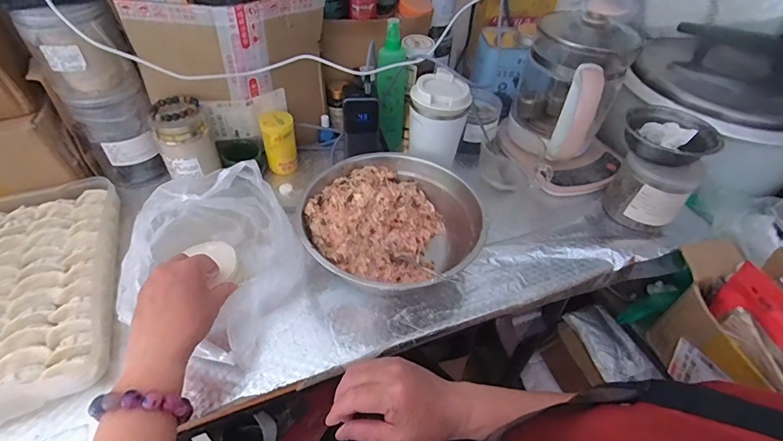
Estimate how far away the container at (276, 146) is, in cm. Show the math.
Edges: (272, 110), (287, 175)
Real size: about 10.4 cm
Size in the image = sqrt((287 - 272)^2 + (175 - 110)^2) = 67 px
Focal length: about 400 px
Depth = focal length * real size / size in the image = 400 * 10.4 / 67 = 62.1 cm
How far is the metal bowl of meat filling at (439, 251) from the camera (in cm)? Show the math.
Edges: (294, 222), (486, 222)
Real size: about 25.2 cm
Size in the image = 486 - 294 = 192 px
Depth = focal length * real size / size in the image = 400 * 25.2 / 192 = 52.5 cm
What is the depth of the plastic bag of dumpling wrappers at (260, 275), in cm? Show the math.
Edges: (243, 162), (243, 368)
Real size: about 23.3 cm
Size in the image = 368 - 162 = 206 px
Depth = focal length * real size / size in the image = 400 * 23.3 / 206 = 45.2 cm
